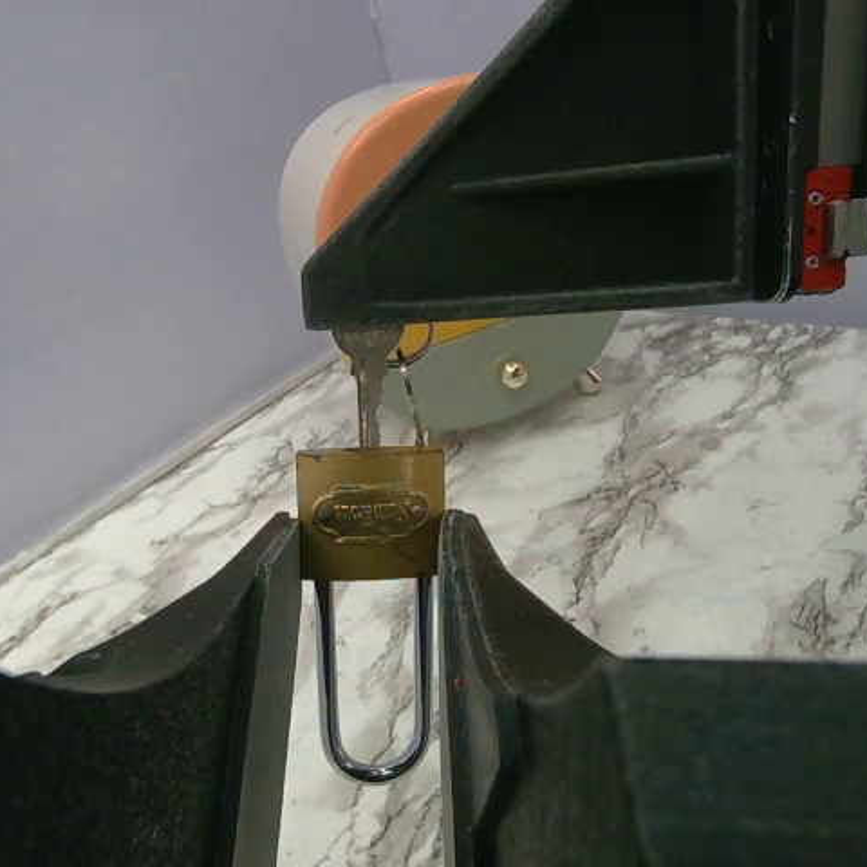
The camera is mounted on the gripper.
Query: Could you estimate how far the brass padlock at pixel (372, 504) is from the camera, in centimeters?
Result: 14.2
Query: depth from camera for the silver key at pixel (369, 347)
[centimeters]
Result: 14.5
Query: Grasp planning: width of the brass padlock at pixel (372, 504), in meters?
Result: 0.029
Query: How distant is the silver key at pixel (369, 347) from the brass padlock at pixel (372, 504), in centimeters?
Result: 3.2
